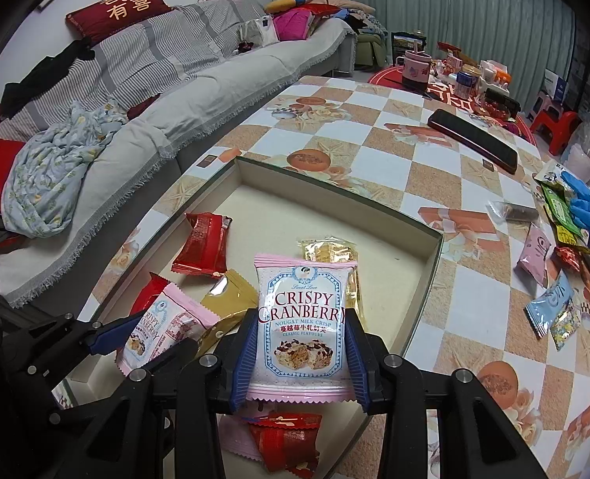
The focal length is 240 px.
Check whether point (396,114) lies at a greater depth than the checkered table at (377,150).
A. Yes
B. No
A
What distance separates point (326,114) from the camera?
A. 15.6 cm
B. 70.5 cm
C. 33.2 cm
C
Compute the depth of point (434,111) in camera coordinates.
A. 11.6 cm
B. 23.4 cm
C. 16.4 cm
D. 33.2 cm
D
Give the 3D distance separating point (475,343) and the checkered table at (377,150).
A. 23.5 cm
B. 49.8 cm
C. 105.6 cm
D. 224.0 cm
A
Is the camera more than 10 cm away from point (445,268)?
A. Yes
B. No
A
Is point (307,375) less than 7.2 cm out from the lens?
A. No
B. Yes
A
